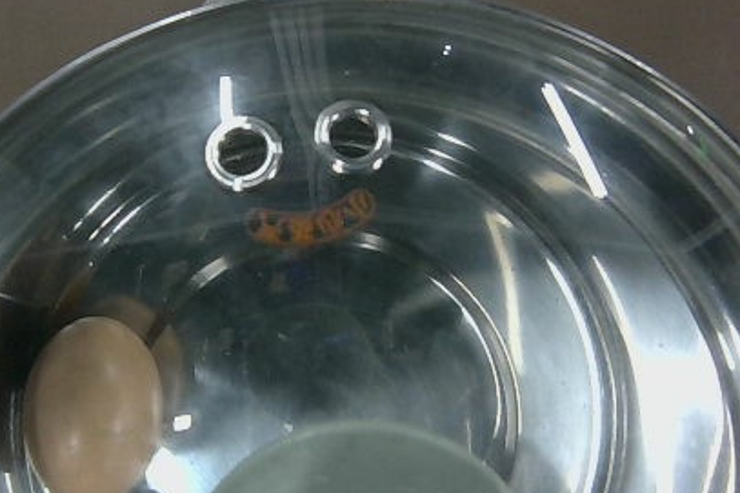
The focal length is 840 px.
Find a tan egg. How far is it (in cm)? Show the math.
Pixel: (93, 412)
Endpoints: (24, 412), (160, 412)
Apparent size = 160 - 24 = 136 px
True size ~ 4.1 cm
Depth = focal length * true size / apparent size = 840 * 4.1 / 136 = 25.3 cm
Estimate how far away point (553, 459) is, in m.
0.281
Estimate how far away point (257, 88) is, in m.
0.209
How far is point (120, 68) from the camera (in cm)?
18.8
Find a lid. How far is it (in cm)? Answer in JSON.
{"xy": [388, 217], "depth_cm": 26.9}
